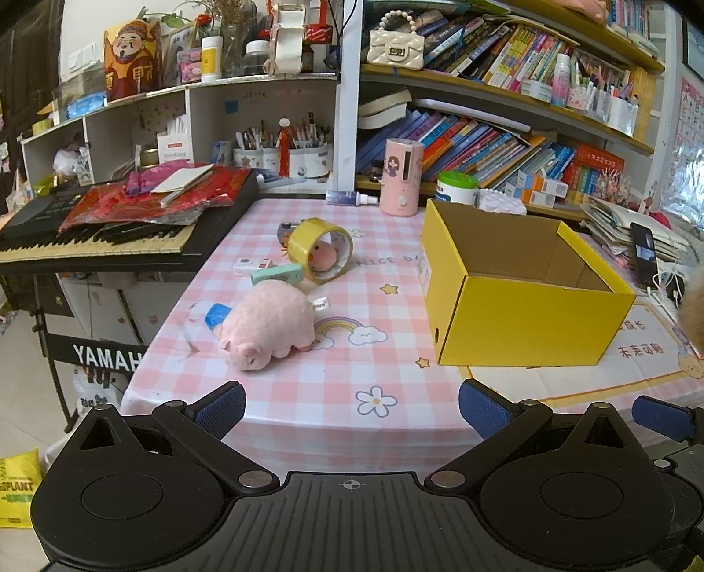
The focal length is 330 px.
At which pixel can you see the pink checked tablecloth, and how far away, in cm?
(308, 396), 30.9 cm

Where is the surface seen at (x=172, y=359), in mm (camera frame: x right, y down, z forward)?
(-206, 63, 330)

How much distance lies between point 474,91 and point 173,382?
0.816m

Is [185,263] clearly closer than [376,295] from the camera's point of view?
No

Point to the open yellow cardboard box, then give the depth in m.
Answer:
[528,317], 0.304 m

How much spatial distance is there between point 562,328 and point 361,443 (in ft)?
0.811

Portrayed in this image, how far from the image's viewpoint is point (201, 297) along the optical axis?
1.393 feet

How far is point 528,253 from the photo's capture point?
1.581ft

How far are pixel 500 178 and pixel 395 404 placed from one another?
0.739 meters

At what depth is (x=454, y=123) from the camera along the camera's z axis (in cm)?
71.2

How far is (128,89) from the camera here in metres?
0.574

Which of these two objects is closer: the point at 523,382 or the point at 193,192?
the point at 523,382

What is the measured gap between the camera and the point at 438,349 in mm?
352

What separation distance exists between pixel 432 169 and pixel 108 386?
1273mm

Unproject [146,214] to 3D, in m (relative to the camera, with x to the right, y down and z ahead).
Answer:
(-0.392, -0.169, 0.516)

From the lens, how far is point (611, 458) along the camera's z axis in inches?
2.13

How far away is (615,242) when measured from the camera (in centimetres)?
61.4

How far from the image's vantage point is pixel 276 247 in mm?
547

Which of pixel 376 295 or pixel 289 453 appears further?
pixel 376 295
